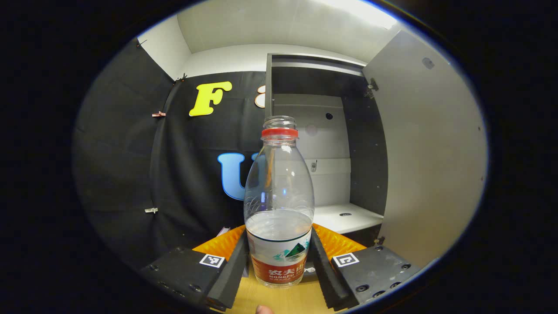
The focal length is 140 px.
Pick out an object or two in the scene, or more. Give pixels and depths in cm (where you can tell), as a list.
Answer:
- wooden table (279,298)
- cabinet door (431,152)
- open cabinet (331,144): 61.9 cm
- clear plastic bottle (279,205)

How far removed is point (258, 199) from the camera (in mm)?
102

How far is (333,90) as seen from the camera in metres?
0.55

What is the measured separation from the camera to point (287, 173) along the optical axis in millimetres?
104

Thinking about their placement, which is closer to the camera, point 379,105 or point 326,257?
point 326,257

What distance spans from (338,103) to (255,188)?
735 mm

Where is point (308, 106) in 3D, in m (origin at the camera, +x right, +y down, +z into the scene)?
(0.153, -0.295, 0.637)

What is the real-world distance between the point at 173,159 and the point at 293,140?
864mm

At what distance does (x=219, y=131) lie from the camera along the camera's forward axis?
74.5 cm

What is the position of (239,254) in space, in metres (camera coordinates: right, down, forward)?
(-0.031, 0.086, 0.083)

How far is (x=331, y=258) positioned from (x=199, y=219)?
0.84m

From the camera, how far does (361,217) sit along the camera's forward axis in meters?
0.37

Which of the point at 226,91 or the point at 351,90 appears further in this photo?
the point at 226,91

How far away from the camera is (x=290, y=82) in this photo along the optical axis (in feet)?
1.62

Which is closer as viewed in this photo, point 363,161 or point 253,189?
point 253,189

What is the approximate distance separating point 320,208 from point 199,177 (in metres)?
0.66

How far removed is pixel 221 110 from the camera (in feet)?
2.51

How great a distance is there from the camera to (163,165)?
65.9 centimetres
